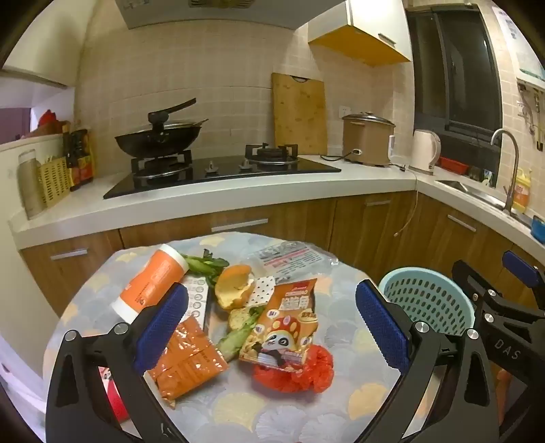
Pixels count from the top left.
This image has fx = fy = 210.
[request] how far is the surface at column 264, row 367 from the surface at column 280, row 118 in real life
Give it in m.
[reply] Straight line: 1.019 m.
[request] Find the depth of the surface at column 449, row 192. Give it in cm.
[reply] I'd say 57.8 cm.
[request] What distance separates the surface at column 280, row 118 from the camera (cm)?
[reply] 94.2 cm or so.
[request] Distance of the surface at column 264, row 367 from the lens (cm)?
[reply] Approximately 17.8 cm.
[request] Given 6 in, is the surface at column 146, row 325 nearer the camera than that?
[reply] Yes.
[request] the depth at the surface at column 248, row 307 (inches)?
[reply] 10.5 in from the camera.
